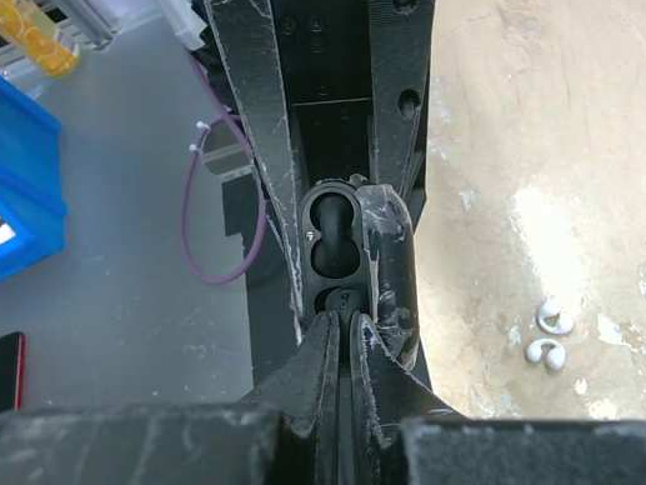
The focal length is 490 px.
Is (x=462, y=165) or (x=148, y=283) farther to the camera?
(x=148, y=283)

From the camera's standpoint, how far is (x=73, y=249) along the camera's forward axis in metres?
0.572

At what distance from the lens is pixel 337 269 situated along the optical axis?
0.160 meters

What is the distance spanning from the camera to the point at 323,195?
0.529 ft

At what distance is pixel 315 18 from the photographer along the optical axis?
175 millimetres

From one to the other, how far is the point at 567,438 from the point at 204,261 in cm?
48.9

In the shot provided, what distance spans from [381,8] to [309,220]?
0.237 feet

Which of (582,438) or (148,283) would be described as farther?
(148,283)

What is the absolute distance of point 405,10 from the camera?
0.160 m

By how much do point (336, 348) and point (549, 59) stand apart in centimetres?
46.1

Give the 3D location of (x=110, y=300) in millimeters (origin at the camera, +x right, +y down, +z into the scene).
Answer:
(-222, 61, 523)

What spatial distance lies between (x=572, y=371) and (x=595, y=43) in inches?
12.31

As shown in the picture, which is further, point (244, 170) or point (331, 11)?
point (244, 170)

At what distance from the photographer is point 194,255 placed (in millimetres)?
508

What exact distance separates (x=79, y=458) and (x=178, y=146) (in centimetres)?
58.3

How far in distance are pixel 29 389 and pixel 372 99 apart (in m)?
0.508

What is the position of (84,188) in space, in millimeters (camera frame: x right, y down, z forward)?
(-286, -65, 607)

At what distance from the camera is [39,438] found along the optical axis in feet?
0.108

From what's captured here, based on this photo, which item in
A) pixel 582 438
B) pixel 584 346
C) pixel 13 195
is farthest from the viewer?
pixel 13 195

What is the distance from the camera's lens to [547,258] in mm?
390

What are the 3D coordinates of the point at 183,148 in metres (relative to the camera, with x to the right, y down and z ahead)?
(-0.160, -0.108, 0.577)

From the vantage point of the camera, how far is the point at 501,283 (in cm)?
39.5

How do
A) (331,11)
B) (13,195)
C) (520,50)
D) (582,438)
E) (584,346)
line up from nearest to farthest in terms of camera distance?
(582,438), (331,11), (584,346), (520,50), (13,195)
